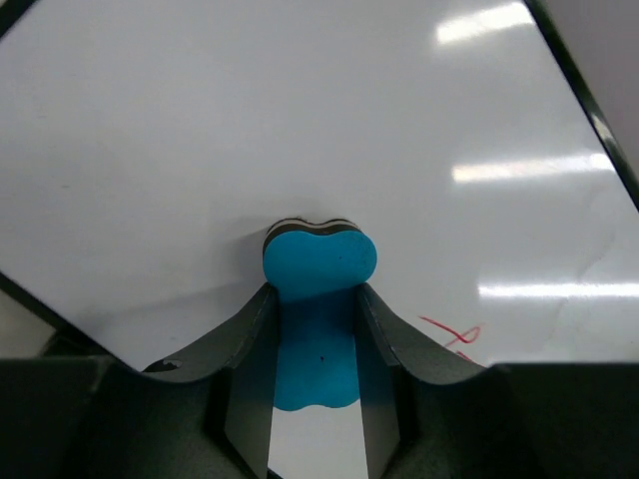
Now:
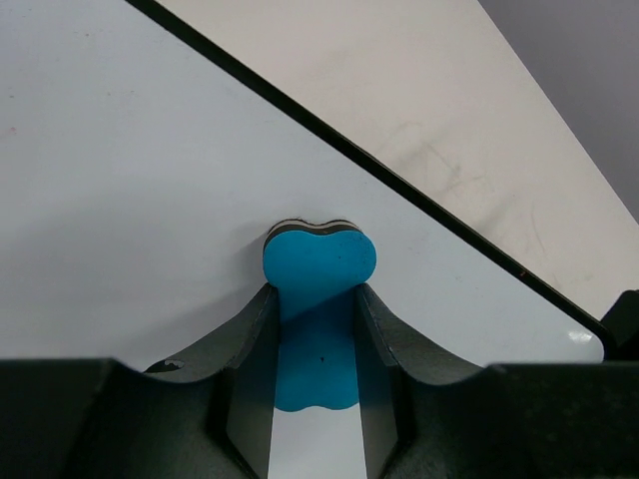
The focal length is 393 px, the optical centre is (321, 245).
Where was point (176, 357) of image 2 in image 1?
on the gripper
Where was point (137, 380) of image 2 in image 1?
on the gripper
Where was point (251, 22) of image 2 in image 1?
out of view
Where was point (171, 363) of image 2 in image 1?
on the gripper
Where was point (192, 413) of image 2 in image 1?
on the gripper
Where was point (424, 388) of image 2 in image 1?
on the gripper
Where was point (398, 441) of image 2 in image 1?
on the gripper
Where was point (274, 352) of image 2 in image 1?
on the gripper
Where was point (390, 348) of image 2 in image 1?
on the gripper
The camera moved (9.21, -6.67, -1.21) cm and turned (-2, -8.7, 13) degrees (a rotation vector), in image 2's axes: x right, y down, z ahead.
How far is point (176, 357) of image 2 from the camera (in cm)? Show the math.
Match in image 1: it moves with the camera, so can't triangulate
Estimated depth ≈ 8.0 cm
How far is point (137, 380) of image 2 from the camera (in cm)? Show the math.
Match in image 1: it moves with the camera, so can't triangulate
Estimated depth ≈ 3.8 cm
